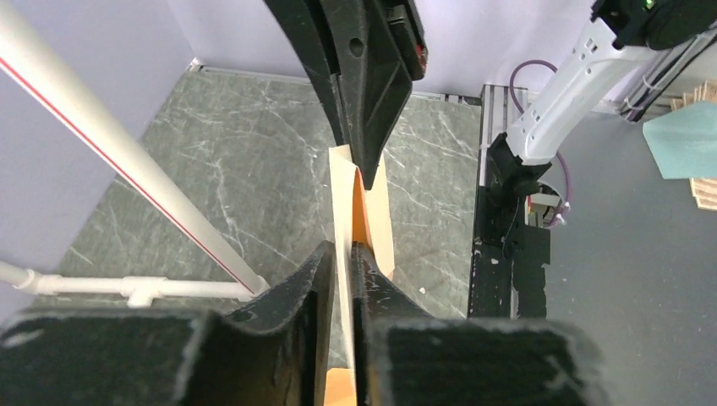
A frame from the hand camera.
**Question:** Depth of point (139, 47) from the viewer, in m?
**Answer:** Roughly 0.746 m.

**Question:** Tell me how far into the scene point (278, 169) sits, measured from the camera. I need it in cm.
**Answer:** Roughly 72.3 cm from the viewpoint.

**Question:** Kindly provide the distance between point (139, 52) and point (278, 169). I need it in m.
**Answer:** I get 0.385 m.

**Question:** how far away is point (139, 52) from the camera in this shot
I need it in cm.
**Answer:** Roughly 74.8 cm.

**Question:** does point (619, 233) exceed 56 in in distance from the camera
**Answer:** No.

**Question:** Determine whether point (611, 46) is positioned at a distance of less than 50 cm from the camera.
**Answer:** Yes.

